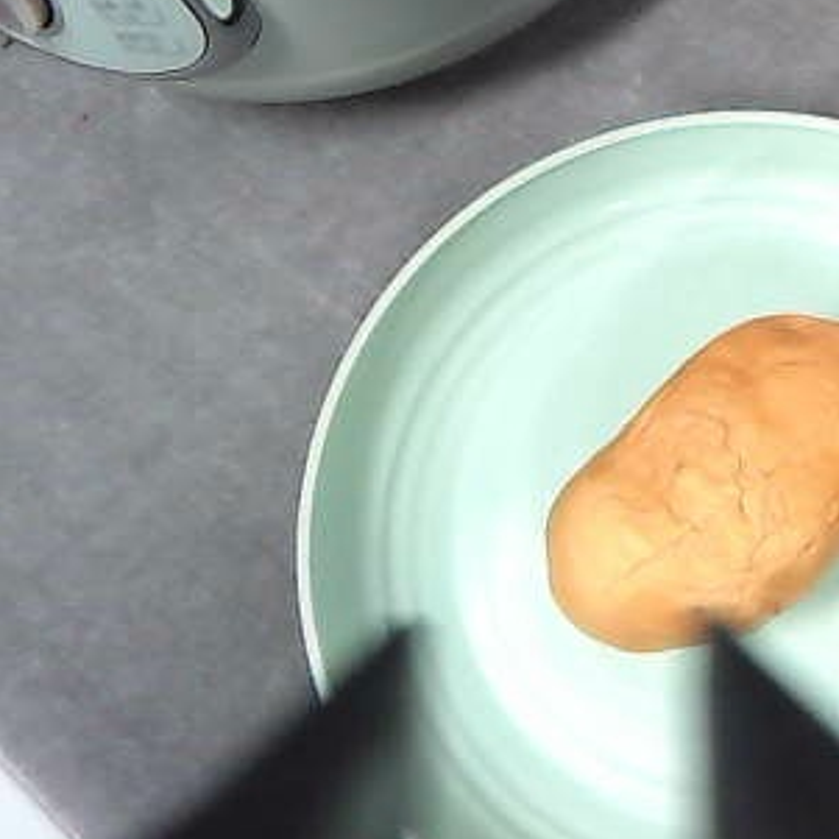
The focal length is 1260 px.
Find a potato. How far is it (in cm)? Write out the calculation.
Pixel: (745, 478)
Edges: (649, 399), (824, 575)
Size in pixels = √((824 − 649)² + (575 − 399)²) = 248 px
Physical size ≈ 5.1 cm
Depth = focal length × physical size ÷ size in pixels = 1260 × 5.1 ÷ 248 = 25.9 cm
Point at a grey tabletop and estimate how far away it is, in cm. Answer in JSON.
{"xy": [59, 330], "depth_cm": 36.6}
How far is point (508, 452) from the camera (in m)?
0.319
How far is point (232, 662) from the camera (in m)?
0.324
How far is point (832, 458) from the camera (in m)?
0.255
